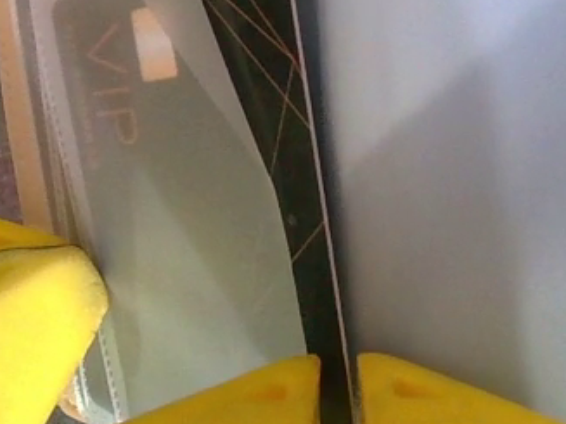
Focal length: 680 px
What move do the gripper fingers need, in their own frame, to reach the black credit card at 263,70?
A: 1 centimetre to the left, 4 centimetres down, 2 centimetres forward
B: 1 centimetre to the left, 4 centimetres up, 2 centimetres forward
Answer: B: 1 centimetre to the left, 4 centimetres up, 2 centimetres forward
